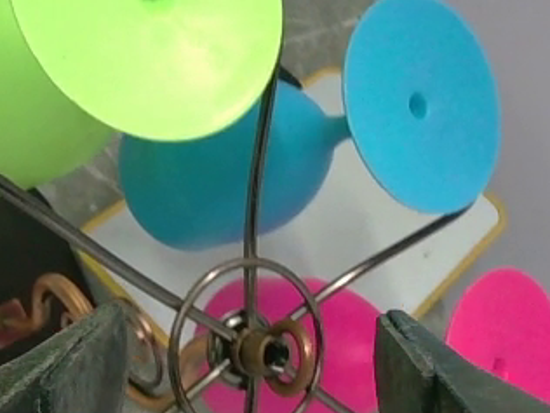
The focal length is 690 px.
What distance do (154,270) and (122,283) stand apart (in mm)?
24

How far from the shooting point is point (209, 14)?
7.24 inches

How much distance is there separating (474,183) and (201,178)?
116mm

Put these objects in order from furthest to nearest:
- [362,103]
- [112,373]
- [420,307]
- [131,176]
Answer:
[420,307] → [131,176] → [362,103] → [112,373]

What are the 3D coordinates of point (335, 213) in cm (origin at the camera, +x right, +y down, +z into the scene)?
(4.7, 0.6, 54.1)

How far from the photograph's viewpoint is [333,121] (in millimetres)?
272

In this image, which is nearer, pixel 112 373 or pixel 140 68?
pixel 112 373

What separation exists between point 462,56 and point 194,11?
0.353ft

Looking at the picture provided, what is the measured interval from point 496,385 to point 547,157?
21.68 inches

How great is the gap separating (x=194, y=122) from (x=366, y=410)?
0.574 ft

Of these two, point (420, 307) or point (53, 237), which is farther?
point (420, 307)

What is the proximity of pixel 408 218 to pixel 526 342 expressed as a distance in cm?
30.0

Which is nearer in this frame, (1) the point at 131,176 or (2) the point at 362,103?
(2) the point at 362,103

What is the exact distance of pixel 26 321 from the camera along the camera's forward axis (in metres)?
0.450

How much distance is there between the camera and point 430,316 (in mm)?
702

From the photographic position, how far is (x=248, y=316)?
0.686 feet

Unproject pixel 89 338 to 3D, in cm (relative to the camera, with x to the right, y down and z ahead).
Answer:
(-3.5, 2.5, 12.9)

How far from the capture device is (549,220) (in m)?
0.613

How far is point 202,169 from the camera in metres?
0.294

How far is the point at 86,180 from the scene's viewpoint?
0.510m

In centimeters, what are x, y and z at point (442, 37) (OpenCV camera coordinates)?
(5.8, -5.8, 24.0)

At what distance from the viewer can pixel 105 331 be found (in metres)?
0.136

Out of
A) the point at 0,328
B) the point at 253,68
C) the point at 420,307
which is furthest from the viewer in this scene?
the point at 420,307
